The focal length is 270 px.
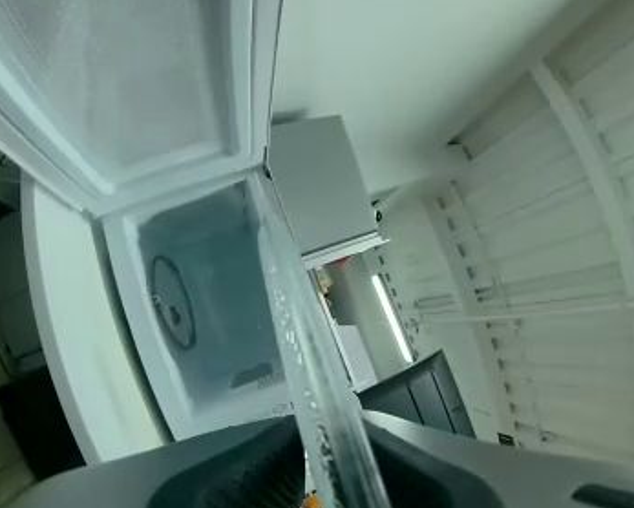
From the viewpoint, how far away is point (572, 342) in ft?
5.079

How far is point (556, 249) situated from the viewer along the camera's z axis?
1608 mm

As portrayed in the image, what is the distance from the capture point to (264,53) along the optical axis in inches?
7.64

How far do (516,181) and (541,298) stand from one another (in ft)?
3.079

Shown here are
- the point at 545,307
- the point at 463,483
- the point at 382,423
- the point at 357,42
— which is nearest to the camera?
the point at 463,483

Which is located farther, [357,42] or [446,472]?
[357,42]

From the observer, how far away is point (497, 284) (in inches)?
86.75

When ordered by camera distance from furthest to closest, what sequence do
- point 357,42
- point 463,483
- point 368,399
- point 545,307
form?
point 545,307
point 368,399
point 357,42
point 463,483

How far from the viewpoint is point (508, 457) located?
2.10 inches

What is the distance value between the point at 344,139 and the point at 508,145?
1525mm

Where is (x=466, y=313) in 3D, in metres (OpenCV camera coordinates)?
(1.471, 0.566, 2.452)

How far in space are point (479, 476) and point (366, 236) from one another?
1.030m

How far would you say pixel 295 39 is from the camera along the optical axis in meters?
0.698

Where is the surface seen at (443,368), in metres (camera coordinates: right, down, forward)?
(0.644, 0.576, 1.252)

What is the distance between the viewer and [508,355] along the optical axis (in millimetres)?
2202

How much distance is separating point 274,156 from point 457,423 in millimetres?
1505

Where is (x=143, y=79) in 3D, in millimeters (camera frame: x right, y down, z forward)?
(-137, -141, 182)

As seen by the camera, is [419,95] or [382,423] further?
[419,95]

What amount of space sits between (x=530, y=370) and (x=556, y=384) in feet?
0.905

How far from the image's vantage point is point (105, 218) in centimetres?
32.2

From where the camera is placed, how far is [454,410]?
118.6cm

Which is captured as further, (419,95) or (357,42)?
(419,95)

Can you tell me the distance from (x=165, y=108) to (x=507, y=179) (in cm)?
232.7
